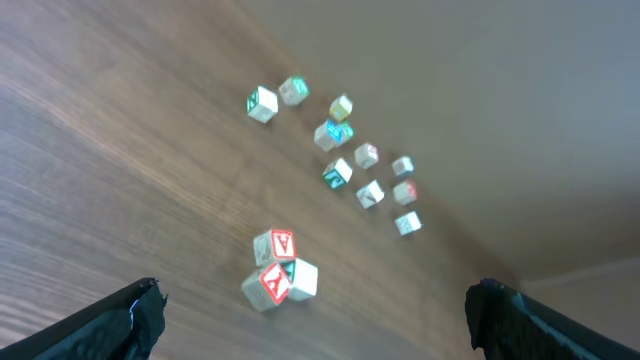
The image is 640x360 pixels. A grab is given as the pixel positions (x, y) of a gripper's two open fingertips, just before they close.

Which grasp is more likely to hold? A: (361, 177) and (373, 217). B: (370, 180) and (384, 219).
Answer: A

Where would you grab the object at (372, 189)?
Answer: [[358, 183], [374, 209]]

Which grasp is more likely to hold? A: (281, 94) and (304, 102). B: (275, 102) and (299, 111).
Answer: A

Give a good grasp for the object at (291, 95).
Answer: [[281, 79], [299, 107]]

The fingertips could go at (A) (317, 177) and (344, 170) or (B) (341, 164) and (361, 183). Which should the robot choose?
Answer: A

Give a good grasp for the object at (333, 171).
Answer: [[321, 163], [344, 188]]

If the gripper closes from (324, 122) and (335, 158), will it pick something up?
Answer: Yes

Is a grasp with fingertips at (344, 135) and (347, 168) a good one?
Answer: No

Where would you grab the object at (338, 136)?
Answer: [[320, 122], [339, 153]]

